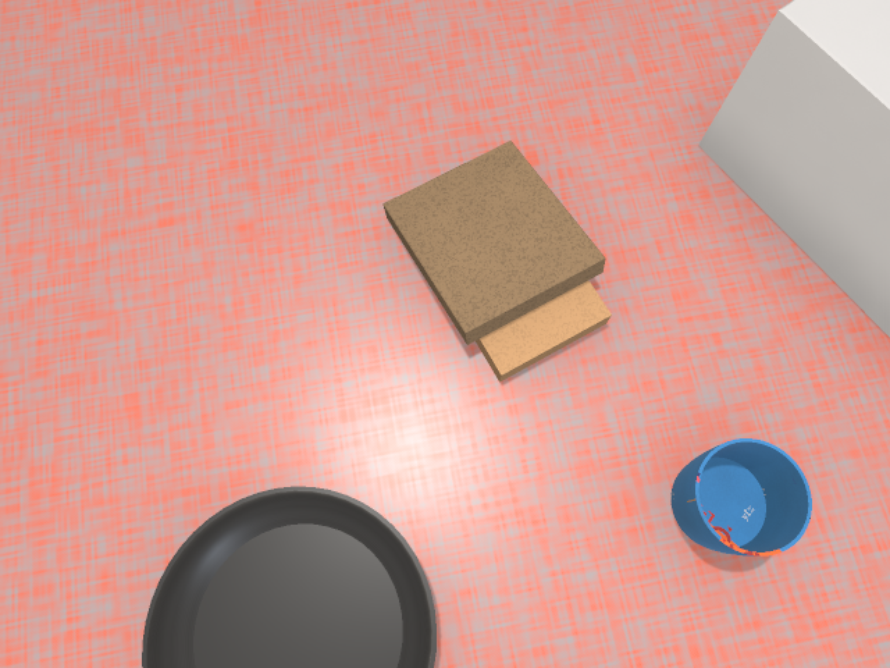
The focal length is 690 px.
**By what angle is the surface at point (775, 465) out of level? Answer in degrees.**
Approx. 89°

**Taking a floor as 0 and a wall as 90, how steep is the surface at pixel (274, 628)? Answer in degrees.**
Approx. 0°

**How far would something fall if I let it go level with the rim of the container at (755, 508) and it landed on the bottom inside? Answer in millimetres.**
Approx. 35 millimetres

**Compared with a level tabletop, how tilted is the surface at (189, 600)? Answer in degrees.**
Approx. 31°

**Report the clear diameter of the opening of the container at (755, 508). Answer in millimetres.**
Approx. 43 millimetres

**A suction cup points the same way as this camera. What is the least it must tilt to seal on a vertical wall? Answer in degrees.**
Approx. 72°

